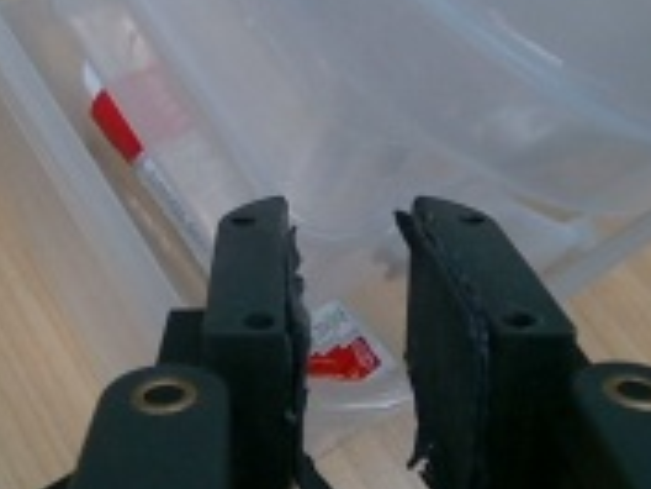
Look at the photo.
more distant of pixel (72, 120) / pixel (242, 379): Pixel (72, 120).
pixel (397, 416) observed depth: 23.7 centimeters.
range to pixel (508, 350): 7.6 centimeters.
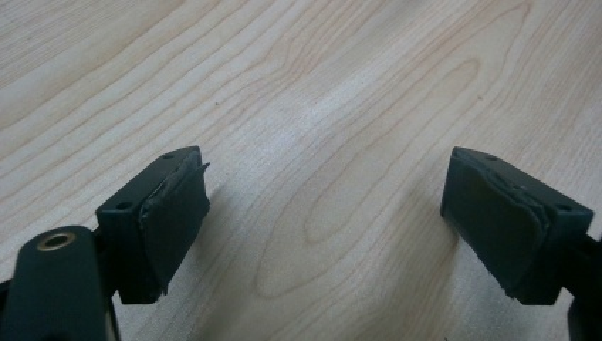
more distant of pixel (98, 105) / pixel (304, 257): Pixel (98, 105).
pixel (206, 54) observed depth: 13.0 centimeters.
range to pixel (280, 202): 10.3 centimeters.
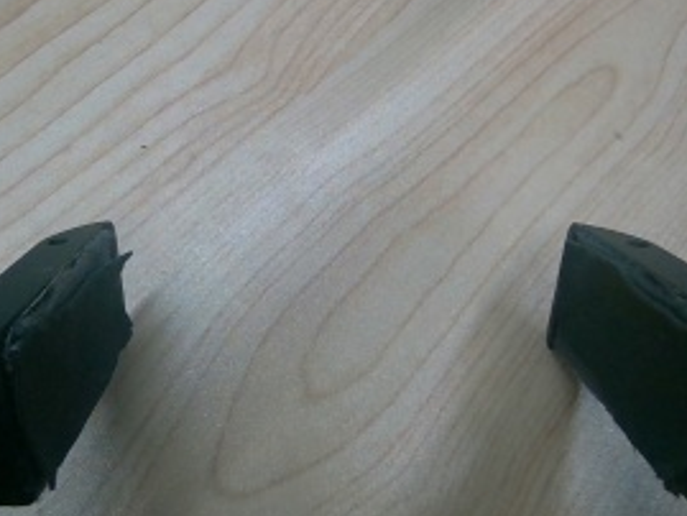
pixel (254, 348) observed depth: 9.9 centimeters.
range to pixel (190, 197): 11.2 centimeters.
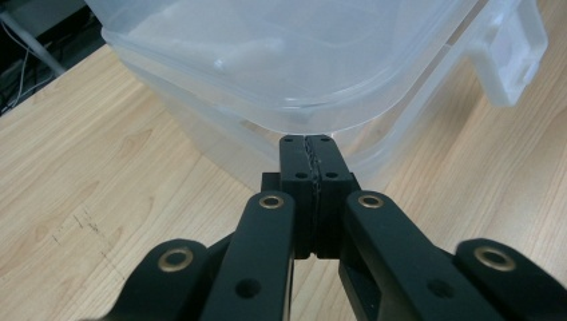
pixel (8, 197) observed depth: 26.4 centimeters.
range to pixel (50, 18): 127.6 centimeters.
